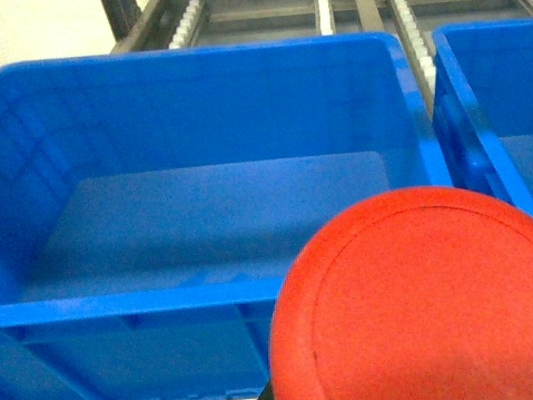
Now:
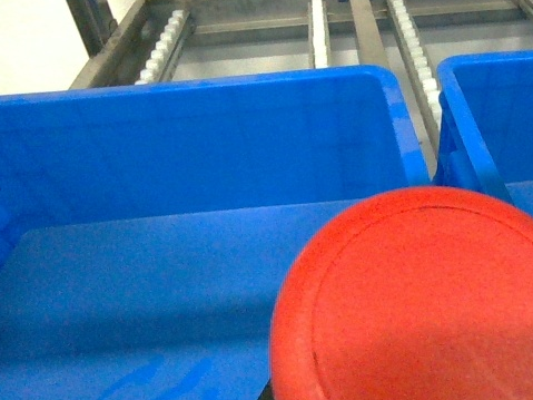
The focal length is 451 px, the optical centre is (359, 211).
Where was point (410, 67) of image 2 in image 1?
[408, 47]
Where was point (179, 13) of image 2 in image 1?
[196, 3]
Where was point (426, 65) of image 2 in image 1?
[423, 45]
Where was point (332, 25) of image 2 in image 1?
[336, 12]
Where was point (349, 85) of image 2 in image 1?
[360, 47]
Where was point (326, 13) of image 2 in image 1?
[331, 2]
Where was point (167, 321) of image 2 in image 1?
[209, 246]
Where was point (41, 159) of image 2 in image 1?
[101, 113]
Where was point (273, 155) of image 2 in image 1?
[295, 110]
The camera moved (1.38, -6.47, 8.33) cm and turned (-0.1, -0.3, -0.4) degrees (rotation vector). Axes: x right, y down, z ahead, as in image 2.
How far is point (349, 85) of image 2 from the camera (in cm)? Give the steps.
In image 1: (360, 47)
Lens distortion: small
Without the rotation = (360, 47) rotated by (0.1, 0.3, 0.4) degrees = (364, 46)
Parallax in y = 46 - 85 = -39 px
Pixels from centre = 46 - 211 = -165 px
Depth = (focal length × move down - pixels from centre × move ahead) / parallax = (451 × (-6.47) - (-165) × 8.33) / (-39) = (-2917.97 - (-1374.45)) / (-39) = -1543.52 / (-39) = 39.6 cm
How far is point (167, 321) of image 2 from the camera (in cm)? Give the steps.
In image 1: (209, 246)
Lens distortion: small
Without the rotation = (209, 246) rotated by (0.1, 0.3, 0.4) degrees = (211, 244)
Parallax in y = 244 - 321 = -77 px
Pixels from centre = 244 - 211 = 33 px
Depth = (focal length × move down - pixels from centre × move ahead) / parallax = (451 × (-6.47) - 33 × 8.33) / (-77) = (-2917.97 - 274.89) / (-77) = -3192.86 / (-77) = 41.5 cm
